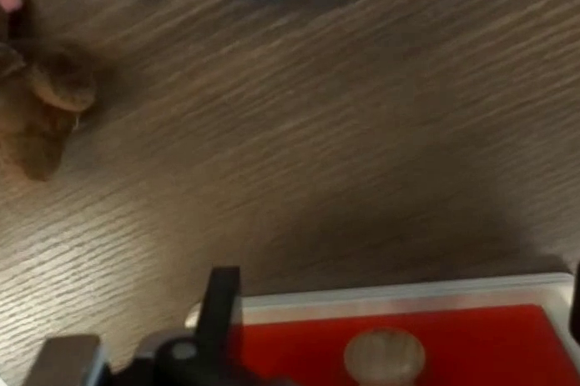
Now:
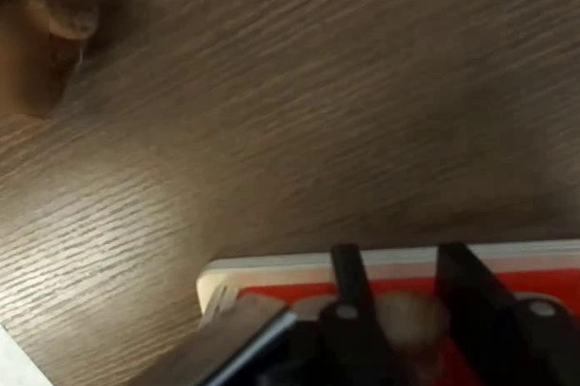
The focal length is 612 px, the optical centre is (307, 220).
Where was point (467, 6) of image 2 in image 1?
[424, 73]
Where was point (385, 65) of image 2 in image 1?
[353, 124]
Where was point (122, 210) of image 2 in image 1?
[112, 258]
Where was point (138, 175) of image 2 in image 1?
[129, 226]
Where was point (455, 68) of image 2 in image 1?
[416, 127]
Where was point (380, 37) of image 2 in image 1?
[349, 100]
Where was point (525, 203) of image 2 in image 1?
[482, 242]
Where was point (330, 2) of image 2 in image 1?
[303, 71]
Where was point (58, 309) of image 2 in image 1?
hidden
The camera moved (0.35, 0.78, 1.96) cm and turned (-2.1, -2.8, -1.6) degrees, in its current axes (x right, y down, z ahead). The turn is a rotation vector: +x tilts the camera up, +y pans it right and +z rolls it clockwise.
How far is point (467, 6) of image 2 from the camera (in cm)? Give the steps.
Same point in image 1: (424, 73)
Lens distortion: small
Without the rotation = (424, 73) rotated by (2.1, 2.8, 1.6) degrees = (461, 51)
Disparity in y = 51 − 6 = 45 px
Pixels from centre = 51 − 220 = -169 px
Depth = (focal length × move down − pixels from centre × move ahead) ÷ disparity = (612 × 0.78 − (-169) × 1.96) ÷ 45 = (477.36 − (-331.24)) ÷ 45 = 808.6 ÷ 45 = 18.0 cm
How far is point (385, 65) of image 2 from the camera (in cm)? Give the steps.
Same point in image 1: (353, 124)
Lens distortion: small
Without the rotation = (353, 124) rotated by (2.1, 2.8, 1.6) degrees = (387, 102)
Disparity in y = 102 − 65 = 37 px
Pixels from centre = 102 − 220 = -118 px
Depth = (focal length × move down − pixels from centre × move ahead) ÷ disparity = (612 × 0.78 − (-118) × 1.96) ÷ 37 = (477.36 − (-231.28)) ÷ 37 = 708.64 ÷ 37 = 19.2 cm
